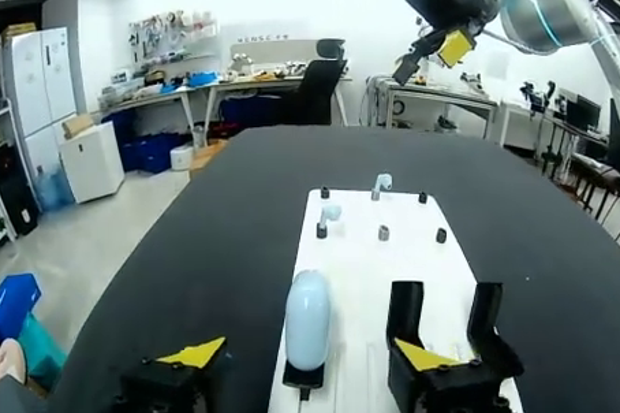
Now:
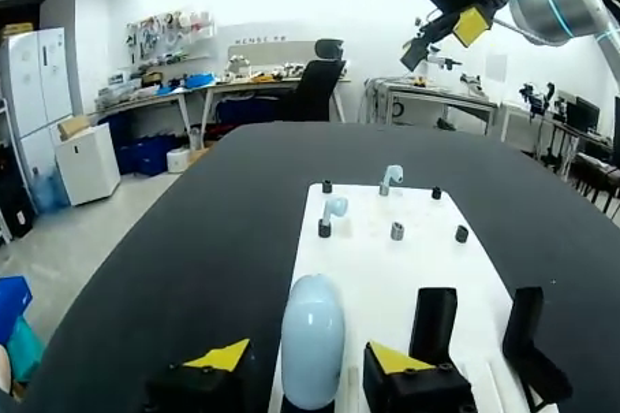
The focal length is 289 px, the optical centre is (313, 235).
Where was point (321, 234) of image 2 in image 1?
[319, 235]
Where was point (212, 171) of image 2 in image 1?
[221, 176]
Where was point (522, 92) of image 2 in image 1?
[522, 90]
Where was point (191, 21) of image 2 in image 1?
[194, 20]
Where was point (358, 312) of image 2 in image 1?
[345, 300]
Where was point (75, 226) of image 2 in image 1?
[80, 223]
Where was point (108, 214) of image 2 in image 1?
[113, 211]
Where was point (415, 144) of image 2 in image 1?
[408, 150]
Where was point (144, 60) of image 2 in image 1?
[146, 59]
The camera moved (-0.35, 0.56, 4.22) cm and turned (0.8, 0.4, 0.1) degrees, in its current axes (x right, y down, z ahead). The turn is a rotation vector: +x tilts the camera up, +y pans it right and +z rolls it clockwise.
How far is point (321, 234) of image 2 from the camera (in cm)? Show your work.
Same point in image 1: (319, 235)
Lens distortion: small
Corrected for the turn = (319, 235) rotated by (-0.8, -0.4, -0.1) degrees = (317, 239)
Parallax in y = 239 - 234 = 5 px, too small to triangulate
Estimated depth ≈ 23.2 cm
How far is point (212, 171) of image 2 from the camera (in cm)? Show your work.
Same point in image 1: (221, 176)
Lens distortion: too large to triangulate
Estimated depth ≈ 38.4 cm
